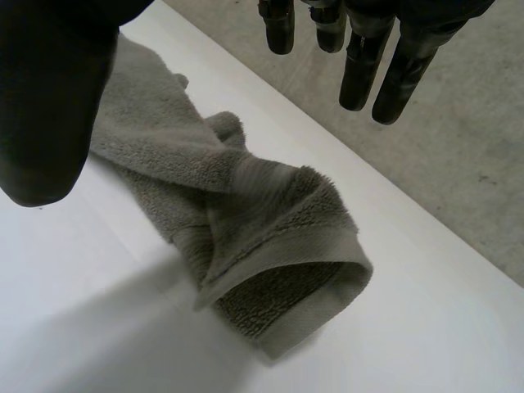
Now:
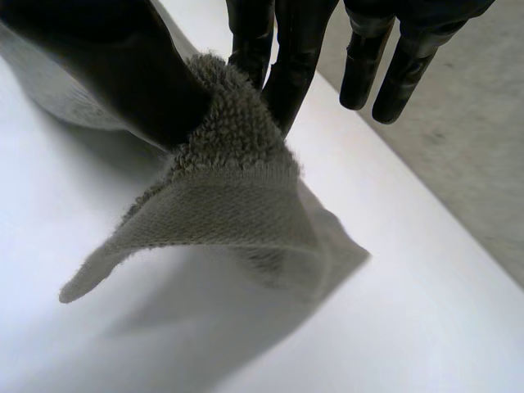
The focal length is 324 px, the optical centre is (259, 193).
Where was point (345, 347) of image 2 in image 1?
[352, 327]
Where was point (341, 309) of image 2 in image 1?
hidden
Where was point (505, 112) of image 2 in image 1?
[433, 94]
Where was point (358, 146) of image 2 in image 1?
[312, 141]
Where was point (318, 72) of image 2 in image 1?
[260, 77]
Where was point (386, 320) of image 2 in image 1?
[378, 295]
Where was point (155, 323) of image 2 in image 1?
[174, 342]
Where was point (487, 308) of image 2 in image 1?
[452, 268]
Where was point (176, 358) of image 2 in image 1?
[205, 371]
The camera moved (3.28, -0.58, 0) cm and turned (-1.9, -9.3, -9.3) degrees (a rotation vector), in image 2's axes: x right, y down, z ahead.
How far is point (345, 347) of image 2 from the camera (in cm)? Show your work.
Same point in image 1: (352, 327)
Lens distortion: small
With the camera's turn undone = (352, 327) rotated by (1.9, 9.3, 9.3) degrees = (386, 340)
Disparity in x = 386 - 345 = 41 px
Pixels from centre = 386 - 259 = 127 px
Depth = (focal length × move right - pixels from centre × move ahead) / disparity = (324 × 3.28 - 127 × 0) / 41 = (1062.72 - 0) / 41 = 1062.72 / 41 = 25.9 cm
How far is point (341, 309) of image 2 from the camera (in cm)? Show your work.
Same point in image 1: hidden, so can't triangulate
Depth by eye ≈ 28.2 cm
